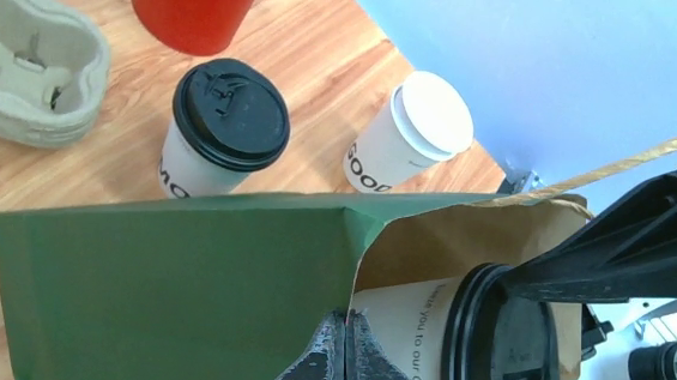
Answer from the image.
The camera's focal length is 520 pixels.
To pick up the black lid located at (230, 112), how wide is it across? Round it.
Answer:
9 centimetres
Say which is nearer to the lens: the black lid located at (230, 112) or the green paper bag located at (170, 295).
Answer:
the green paper bag
